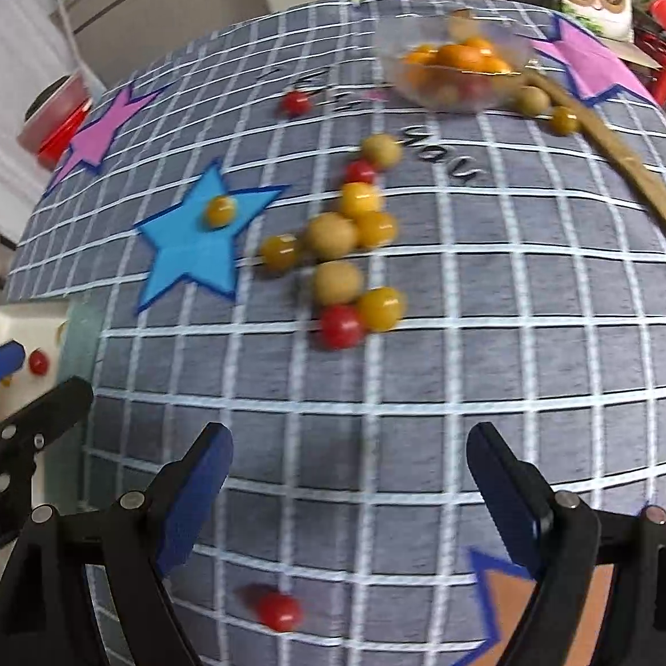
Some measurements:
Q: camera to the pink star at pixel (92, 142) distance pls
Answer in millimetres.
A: 324 mm
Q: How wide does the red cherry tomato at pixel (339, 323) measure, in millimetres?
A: 20 mm
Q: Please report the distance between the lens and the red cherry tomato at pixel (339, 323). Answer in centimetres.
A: 16.3 cm
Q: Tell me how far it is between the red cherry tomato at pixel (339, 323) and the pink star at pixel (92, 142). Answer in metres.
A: 0.454 m
